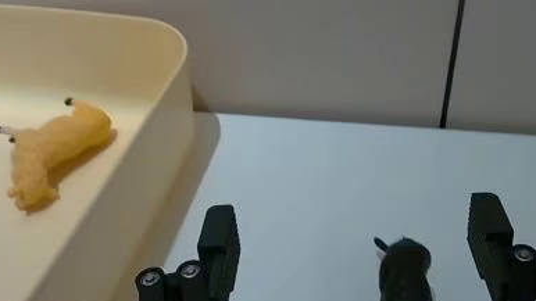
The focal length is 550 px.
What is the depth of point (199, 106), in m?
0.43
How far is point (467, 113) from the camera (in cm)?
41.9
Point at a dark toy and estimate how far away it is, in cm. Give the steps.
Position in the image: (404, 282)
Edge pixels: (379, 287), (431, 287)
Span in pixels = 431 - 379 = 52 px
Actual span ≈ 2.4 cm
Depth = focal length * actual span / span in pixels = 550 * 2.4 / 52 = 25.4 cm
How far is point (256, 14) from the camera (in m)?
0.38
